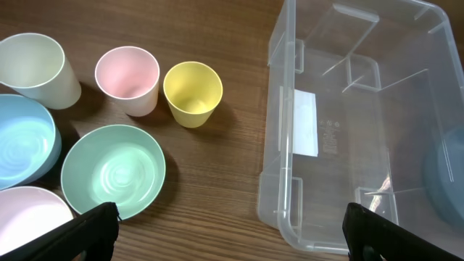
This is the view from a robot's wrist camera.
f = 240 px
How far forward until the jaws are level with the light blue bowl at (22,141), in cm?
Estimated 20.5 cm.

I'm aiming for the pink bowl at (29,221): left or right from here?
Going by the photo, left.

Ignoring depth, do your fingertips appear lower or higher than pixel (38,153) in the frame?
In the frame, the fingertips appear lower than pixel (38,153).

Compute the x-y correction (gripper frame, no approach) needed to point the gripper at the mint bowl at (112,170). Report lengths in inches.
To center the mint bowl at (112,170) on the tool axis, the gripper moves 6.5 in to the left and 4.7 in down.

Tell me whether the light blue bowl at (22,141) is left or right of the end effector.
For the light blue bowl at (22,141), it's left.

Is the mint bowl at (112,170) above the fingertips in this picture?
Yes.

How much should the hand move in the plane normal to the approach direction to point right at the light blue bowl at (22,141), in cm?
It's 28.4 cm to the left and 7.9 cm down in the gripper's frame.

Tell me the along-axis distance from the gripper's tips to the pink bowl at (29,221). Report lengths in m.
About 0.137 m.

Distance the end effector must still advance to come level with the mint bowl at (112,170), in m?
0.196 m ahead.

